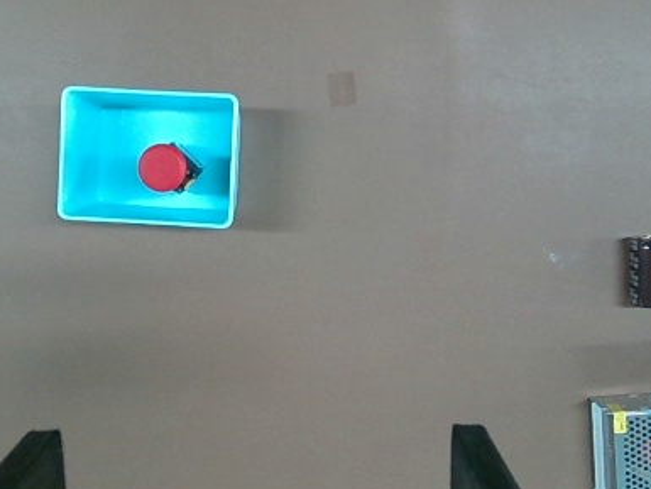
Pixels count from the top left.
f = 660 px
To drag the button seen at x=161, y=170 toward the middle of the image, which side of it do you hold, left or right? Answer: Right.
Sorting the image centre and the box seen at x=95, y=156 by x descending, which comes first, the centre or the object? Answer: The centre.
